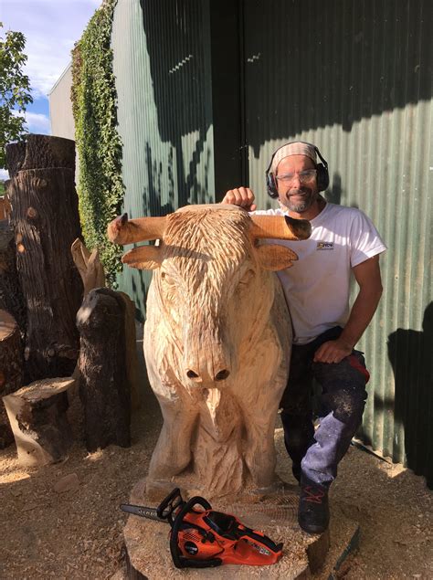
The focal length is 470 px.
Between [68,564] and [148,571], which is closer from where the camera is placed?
[148,571]

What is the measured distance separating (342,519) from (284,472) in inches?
40.0

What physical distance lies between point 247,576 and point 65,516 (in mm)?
1686

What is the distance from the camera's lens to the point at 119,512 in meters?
3.09

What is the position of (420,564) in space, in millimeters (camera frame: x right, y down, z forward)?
(1126, 1511, 2582)

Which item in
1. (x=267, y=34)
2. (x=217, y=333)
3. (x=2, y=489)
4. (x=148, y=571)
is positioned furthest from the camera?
(x=267, y=34)

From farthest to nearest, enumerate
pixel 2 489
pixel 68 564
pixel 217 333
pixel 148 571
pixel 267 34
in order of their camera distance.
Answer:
pixel 267 34 → pixel 2 489 → pixel 68 564 → pixel 148 571 → pixel 217 333

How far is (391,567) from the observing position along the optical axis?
8.29ft

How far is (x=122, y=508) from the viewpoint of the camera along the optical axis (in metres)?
2.26

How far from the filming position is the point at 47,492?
3346 millimetres

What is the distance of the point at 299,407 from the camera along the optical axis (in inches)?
105

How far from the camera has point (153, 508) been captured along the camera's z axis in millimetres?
2254

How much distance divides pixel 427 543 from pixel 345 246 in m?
1.87

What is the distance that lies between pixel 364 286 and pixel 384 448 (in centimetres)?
190

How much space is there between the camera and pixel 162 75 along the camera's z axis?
622 cm

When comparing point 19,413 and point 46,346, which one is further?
point 46,346

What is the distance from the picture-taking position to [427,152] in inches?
116

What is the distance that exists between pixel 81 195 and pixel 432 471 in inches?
381

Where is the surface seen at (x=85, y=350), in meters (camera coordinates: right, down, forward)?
(-1.07, 0.49, 3.82)

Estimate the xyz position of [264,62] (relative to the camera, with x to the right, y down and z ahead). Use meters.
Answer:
(0.44, -2.10, 4.33)

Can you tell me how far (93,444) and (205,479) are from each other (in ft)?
5.92

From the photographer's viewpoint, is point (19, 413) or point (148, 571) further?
point (19, 413)

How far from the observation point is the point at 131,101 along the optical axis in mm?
7590
